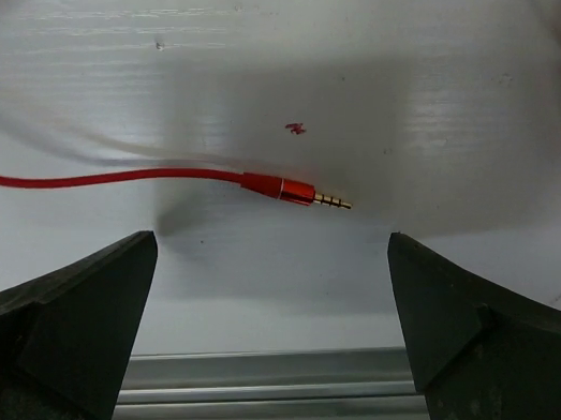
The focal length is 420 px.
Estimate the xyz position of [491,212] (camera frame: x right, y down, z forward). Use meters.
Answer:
(0.074, 0.001, 0.147)

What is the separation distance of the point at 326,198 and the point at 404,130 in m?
0.034

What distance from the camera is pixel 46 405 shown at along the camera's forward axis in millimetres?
86

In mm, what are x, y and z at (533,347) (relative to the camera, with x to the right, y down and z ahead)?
(38, 21, 63)

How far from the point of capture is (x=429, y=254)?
0.119m

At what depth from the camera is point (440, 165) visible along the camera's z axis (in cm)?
13.7

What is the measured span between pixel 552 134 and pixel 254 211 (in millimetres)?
100

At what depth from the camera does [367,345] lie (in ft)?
0.619

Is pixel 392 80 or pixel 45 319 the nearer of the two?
pixel 45 319

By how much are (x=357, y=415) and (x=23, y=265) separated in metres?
0.174

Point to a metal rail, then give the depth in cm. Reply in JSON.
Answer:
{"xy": [267, 375], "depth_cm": 20.5}

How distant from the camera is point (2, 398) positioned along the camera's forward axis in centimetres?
7.3

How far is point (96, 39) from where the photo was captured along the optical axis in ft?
0.390

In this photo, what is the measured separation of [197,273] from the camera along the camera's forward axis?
0.168 m

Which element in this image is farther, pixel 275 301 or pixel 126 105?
pixel 275 301

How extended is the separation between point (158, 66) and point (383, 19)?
66mm

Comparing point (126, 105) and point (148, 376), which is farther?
point (148, 376)

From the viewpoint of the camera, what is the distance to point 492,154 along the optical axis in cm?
13.4
